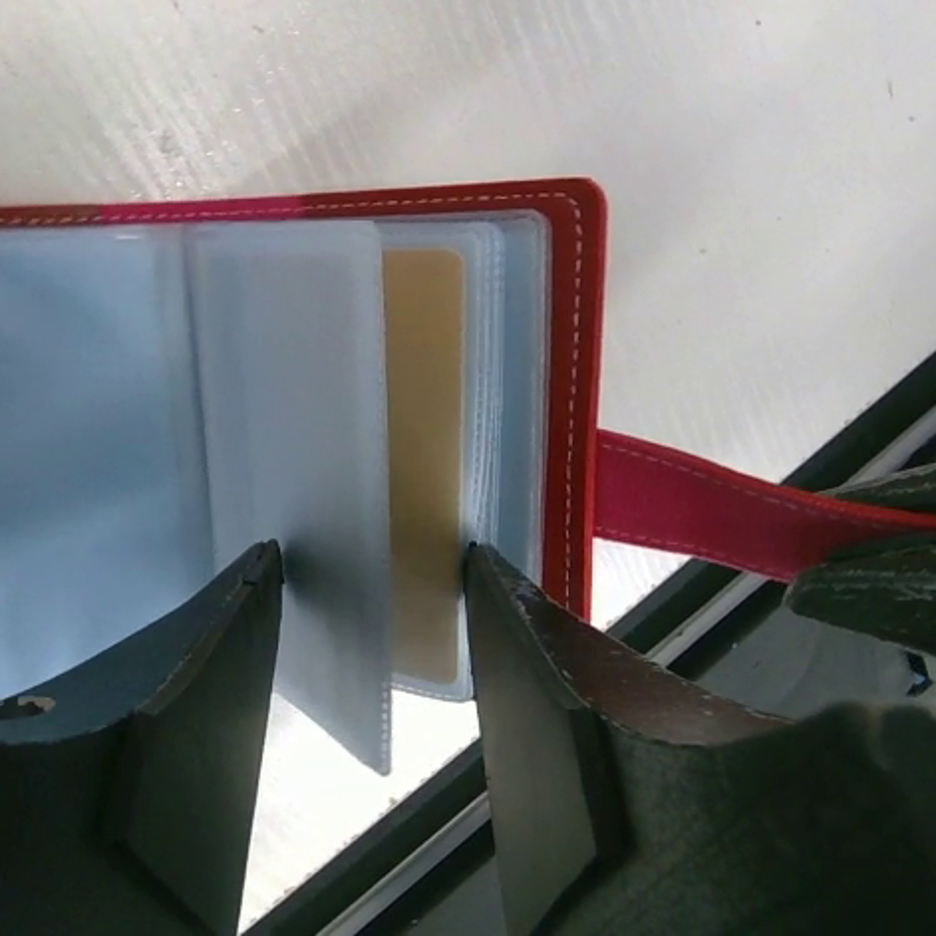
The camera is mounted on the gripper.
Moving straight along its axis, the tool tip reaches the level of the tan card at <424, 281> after 0.7 in.
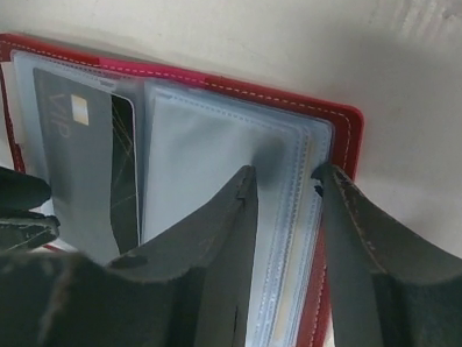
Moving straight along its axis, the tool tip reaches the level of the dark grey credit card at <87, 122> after 1.3 in.
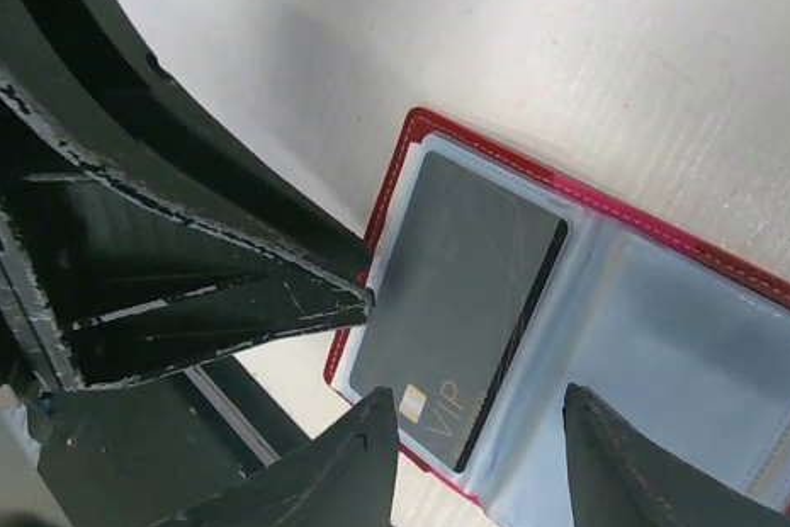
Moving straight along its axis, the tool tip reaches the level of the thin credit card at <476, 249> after 2.4 in.
